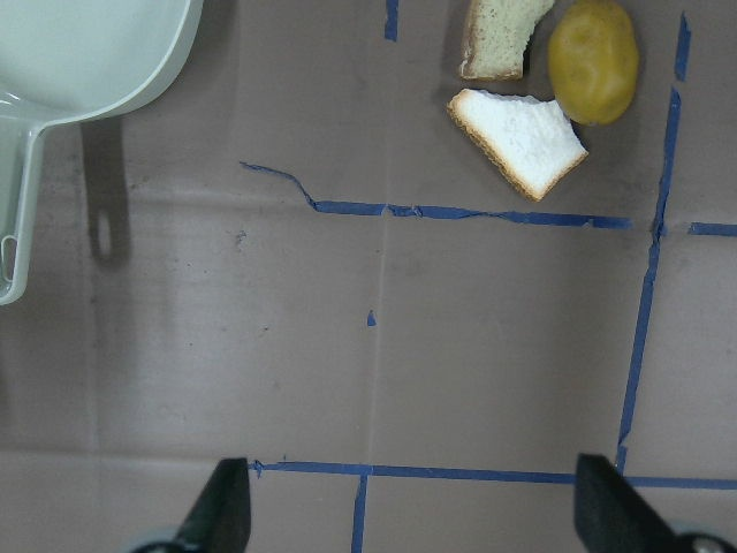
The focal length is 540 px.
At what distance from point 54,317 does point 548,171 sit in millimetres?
439

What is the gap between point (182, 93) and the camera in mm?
435

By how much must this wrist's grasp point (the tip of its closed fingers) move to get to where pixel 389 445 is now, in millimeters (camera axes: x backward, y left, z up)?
(-332, -6, -97)

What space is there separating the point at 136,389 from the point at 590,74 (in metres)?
0.455

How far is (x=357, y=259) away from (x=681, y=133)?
0.290 m

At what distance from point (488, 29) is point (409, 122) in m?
0.092

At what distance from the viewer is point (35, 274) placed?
1.511ft

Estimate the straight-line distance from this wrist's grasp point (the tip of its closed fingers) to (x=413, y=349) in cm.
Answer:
31.7

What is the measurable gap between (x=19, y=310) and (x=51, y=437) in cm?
12.0

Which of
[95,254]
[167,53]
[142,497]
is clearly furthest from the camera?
[142,497]

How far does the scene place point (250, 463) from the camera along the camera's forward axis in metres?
0.494

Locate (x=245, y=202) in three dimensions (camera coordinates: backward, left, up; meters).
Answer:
(-0.451, 0.105, 0.063)

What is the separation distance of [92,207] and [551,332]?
409mm

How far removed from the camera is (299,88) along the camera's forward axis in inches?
17.13

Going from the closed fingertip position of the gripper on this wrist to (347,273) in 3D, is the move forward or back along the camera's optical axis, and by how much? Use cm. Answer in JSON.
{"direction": "forward", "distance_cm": 30.3}

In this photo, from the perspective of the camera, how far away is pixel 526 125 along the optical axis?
1.412ft

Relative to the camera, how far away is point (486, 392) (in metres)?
0.484

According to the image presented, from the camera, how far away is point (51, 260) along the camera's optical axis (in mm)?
459

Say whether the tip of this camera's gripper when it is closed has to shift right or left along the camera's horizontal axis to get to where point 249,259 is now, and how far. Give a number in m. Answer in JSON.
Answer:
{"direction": "left", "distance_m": 0.116}

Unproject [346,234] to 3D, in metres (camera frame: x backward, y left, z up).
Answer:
(-0.457, 0.021, 0.036)

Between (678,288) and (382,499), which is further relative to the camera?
(382,499)

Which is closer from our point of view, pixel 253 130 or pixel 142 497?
pixel 253 130

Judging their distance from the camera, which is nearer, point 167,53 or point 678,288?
point 167,53

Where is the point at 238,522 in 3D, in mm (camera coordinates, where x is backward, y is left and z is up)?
(-135, 33, -62)

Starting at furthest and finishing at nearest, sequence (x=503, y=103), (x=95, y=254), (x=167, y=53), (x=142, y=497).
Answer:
(x=142, y=497) → (x=95, y=254) → (x=503, y=103) → (x=167, y=53)

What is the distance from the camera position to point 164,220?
453 millimetres

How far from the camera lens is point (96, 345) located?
0.472 metres
